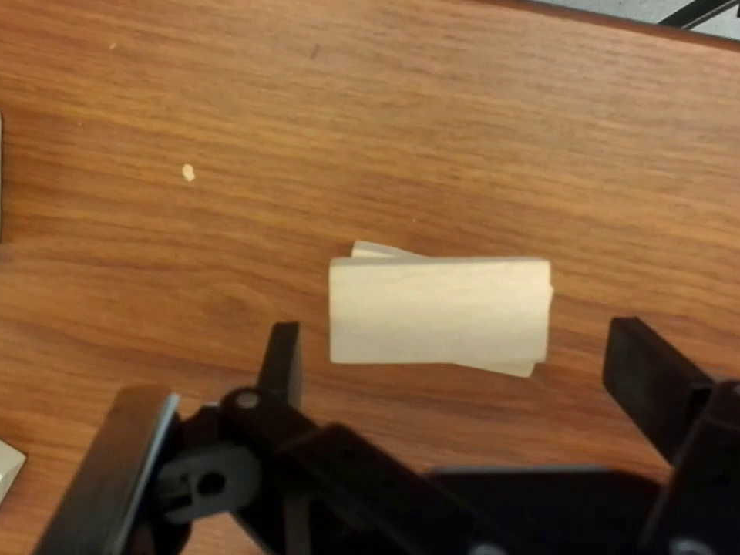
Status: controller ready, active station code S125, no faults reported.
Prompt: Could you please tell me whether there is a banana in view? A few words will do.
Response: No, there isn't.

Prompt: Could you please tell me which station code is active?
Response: The active station code is S125.

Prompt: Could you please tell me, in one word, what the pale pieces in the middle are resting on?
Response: Table

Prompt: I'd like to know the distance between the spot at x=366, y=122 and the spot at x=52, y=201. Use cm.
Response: 11.8

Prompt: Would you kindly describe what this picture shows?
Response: A black gripper is positioned above a wood-grain table, with two pale rectangular blocks stacked slightly askew between its fingers.

